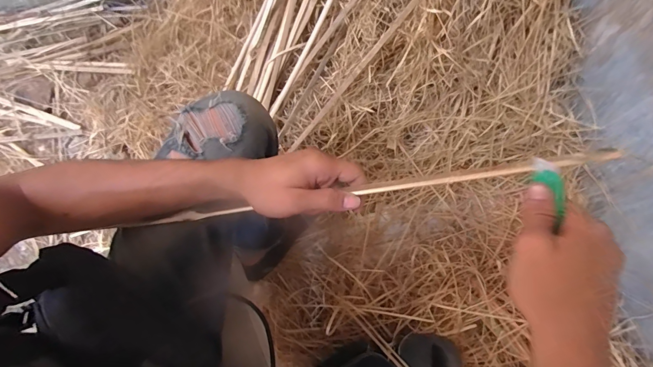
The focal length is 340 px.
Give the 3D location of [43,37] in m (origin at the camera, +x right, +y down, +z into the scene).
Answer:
(-0.838, -0.433, 0.995)

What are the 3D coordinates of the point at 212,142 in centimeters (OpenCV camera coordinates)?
(-13.4, -4.8, 39.2)

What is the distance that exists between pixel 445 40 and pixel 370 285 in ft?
1.84

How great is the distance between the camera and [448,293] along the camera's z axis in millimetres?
740

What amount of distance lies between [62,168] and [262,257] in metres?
0.43

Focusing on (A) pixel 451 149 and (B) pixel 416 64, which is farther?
(A) pixel 451 149

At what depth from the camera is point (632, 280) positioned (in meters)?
0.68

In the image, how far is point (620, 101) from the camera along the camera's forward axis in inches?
26.18

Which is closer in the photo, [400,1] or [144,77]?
[400,1]

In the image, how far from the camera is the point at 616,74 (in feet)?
2.18

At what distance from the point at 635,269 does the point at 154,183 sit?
0.88 m

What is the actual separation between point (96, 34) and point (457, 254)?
119.3cm

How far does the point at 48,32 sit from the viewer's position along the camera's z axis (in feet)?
3.27

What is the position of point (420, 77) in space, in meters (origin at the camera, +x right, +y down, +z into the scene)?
(0.200, -0.224, 0.713)

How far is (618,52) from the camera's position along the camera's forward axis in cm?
65.2

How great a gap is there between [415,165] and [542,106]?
11.64 inches

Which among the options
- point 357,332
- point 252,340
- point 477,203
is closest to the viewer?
point 252,340

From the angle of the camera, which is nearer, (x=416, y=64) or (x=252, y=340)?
(x=252, y=340)

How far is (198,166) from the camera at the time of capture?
0.36m

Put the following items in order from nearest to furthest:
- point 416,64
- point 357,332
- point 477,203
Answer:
point 416,64
point 357,332
point 477,203

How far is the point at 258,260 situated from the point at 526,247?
56.9 cm

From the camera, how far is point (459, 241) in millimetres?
812

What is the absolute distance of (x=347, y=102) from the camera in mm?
748
